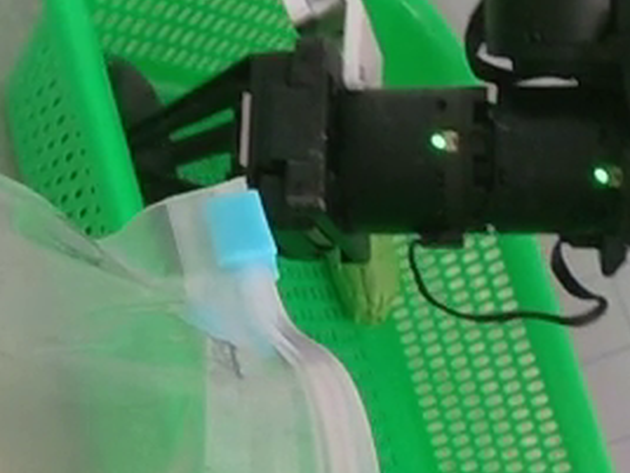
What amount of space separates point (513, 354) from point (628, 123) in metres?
0.191

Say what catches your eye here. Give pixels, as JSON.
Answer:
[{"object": "thin clear zipper strip", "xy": [320, 467]}]

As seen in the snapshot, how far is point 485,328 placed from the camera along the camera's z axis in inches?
18.93

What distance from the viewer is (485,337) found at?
1.575 ft

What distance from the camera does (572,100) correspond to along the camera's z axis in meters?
0.321

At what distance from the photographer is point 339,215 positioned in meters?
0.342

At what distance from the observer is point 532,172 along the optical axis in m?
0.319

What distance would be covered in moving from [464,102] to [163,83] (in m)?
0.173

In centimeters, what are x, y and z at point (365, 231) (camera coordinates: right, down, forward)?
(2.0, -0.1, 35.5)

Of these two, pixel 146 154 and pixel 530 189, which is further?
pixel 146 154

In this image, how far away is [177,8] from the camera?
16.88 inches

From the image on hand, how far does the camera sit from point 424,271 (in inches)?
19.85

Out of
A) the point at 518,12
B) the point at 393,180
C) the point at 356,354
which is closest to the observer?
the point at 518,12

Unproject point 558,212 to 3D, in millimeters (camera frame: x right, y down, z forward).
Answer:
(86, -8, 322)

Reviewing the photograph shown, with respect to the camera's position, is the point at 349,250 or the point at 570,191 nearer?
the point at 570,191

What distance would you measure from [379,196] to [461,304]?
16.9 cm

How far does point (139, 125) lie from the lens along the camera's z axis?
0.378 meters

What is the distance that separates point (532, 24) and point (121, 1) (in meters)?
0.182
